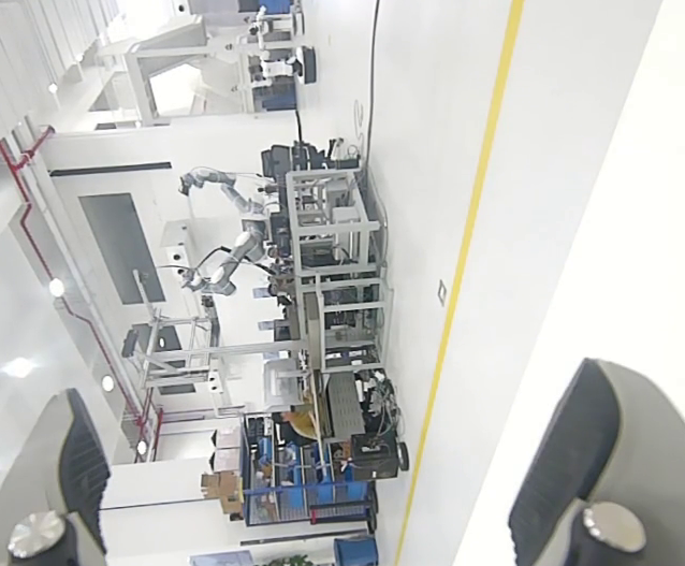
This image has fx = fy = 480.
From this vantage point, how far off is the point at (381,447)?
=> The depth of the point at (381,447) is 4.16 m.
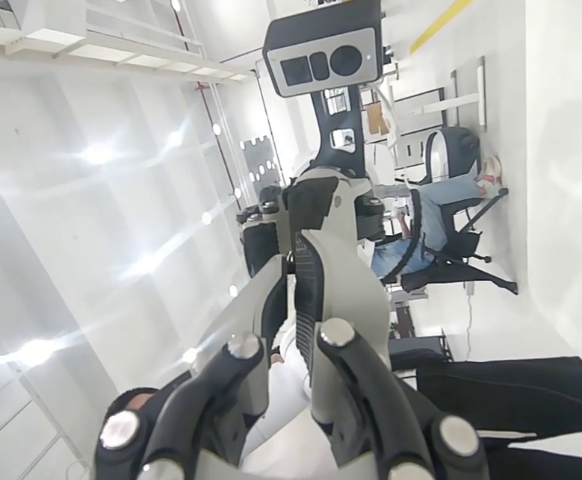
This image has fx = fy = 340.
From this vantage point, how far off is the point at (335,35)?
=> The depth of the point at (335,35) is 0.19 m.
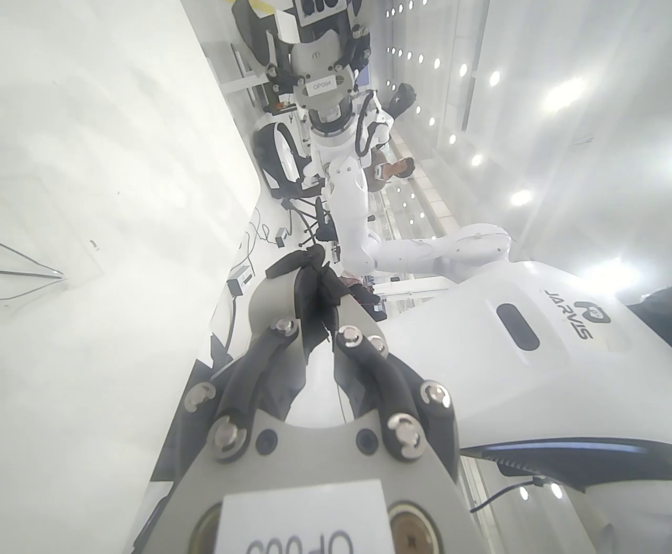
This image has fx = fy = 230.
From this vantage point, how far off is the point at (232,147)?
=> The depth of the point at (232,147) is 0.60 m.
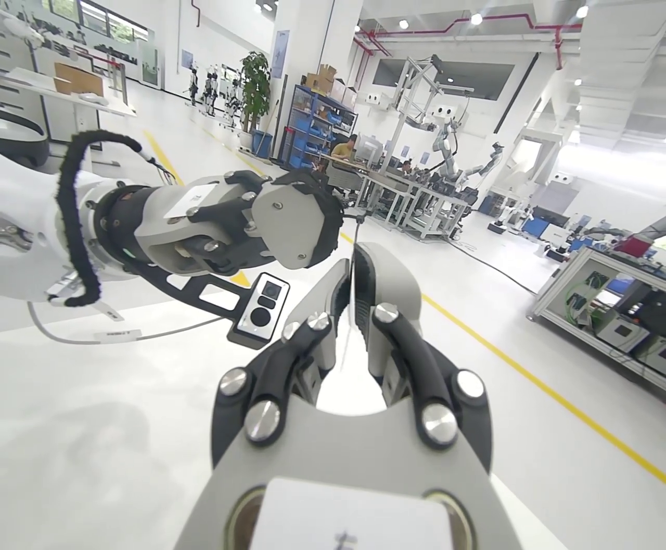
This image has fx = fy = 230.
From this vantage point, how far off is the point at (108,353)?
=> The depth of the point at (108,353) is 0.31 m.
